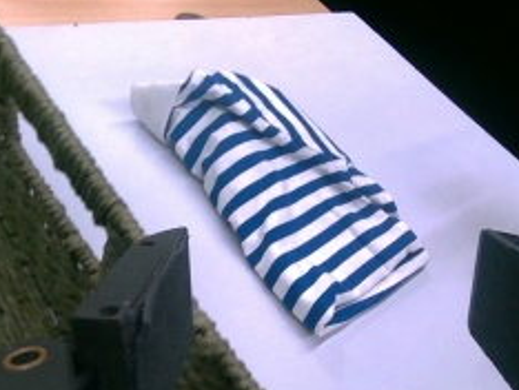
camera to the striped cloth at (333, 251) distance pls
Answer in inches. No need to be exact. Just the number.
14

What is the longest measurement of the striped cloth at (333, 251) (inches)? No need to be exact. Just the number.
8

